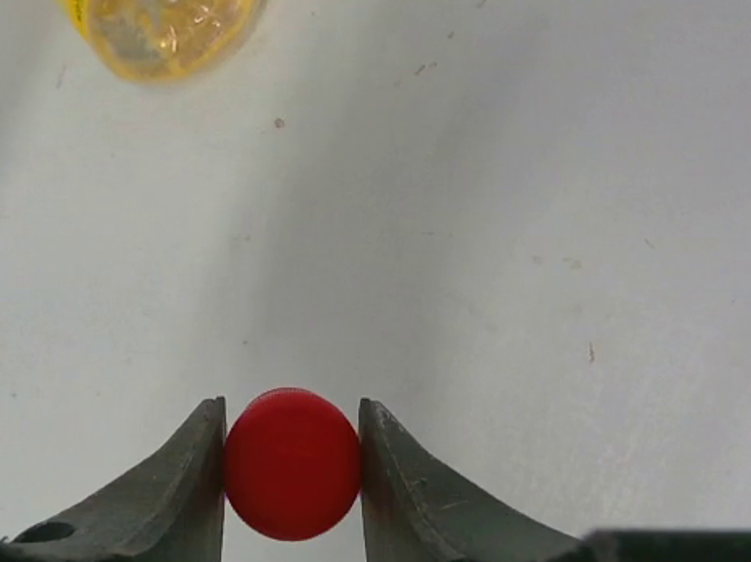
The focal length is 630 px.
**Question:** Quick one: fingertip distance to the yellow bottle? Use inches.
**Answer:** 6 inches

**Question:** Looking at this photo, what's the depth of the red cap? Use inches.
**Answer:** 5 inches

